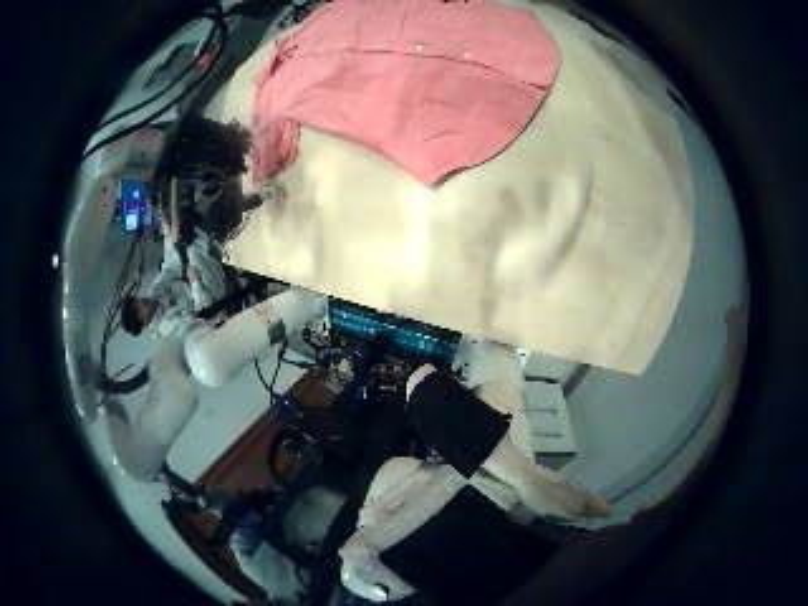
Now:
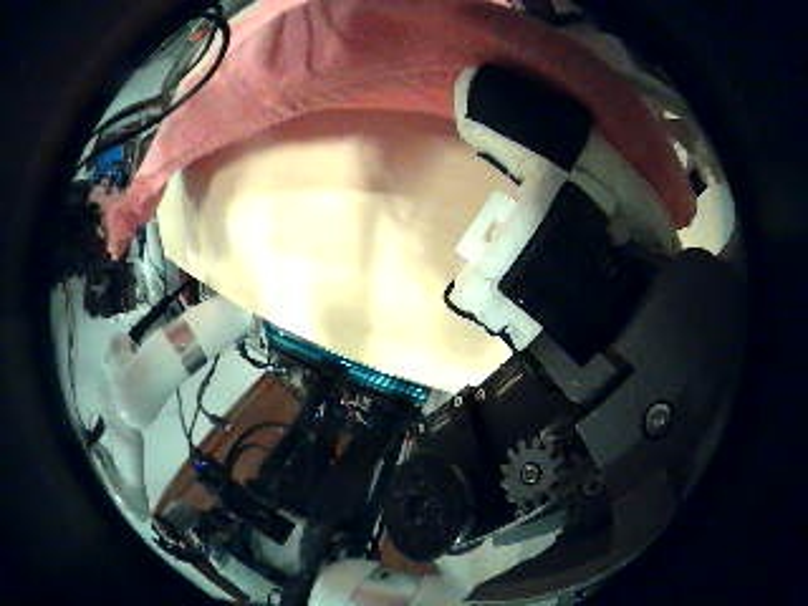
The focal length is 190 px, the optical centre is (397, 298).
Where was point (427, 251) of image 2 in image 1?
[450, 243]
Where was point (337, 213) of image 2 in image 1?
[400, 226]
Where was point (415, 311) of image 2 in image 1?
[445, 277]
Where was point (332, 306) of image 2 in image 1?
[395, 281]
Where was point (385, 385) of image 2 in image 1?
[424, 347]
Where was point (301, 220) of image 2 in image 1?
[378, 231]
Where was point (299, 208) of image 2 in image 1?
[377, 224]
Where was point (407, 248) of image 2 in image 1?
[439, 243]
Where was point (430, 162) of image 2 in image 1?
[448, 200]
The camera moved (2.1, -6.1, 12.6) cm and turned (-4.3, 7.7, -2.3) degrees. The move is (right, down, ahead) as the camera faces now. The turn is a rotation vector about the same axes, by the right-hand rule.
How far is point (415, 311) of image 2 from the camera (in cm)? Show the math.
Same point in image 1: (445, 277)
Lens distortion: small
Corrected for the turn = (445, 277) rotated by (4.3, -7.7, 2.3) degrees = (420, 265)
Shift in y = 265 - 311 = -46 px
Pixels from centre = 265 - 298 = -33 px
Depth = (focal length × move down - pixels from centre × move ahead) / shift = (190 × (-6.1) - (-33) × 12.6) / (-46) = (-1159 - (-415.8)) / (-46) = -743.2 / (-46) = 16.2 cm
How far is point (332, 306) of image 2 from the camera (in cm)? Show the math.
Same point in image 1: (395, 281)
Lens distortion: small
Corrected for the turn = (395, 281) rotated by (4.3, -7.7, 2.3) degrees = (370, 266)
Shift in y = 266 - 306 = -40 px
Pixels from centre = 266 - 298 = -32 px
Depth = (focal length × move down - pixels from centre × move ahead) / shift = (190 × (-6.1) - (-32) × 12.6) / (-40) = (-1159 - (-403.2)) / (-40) = -755.8 / (-40) = 18.9 cm
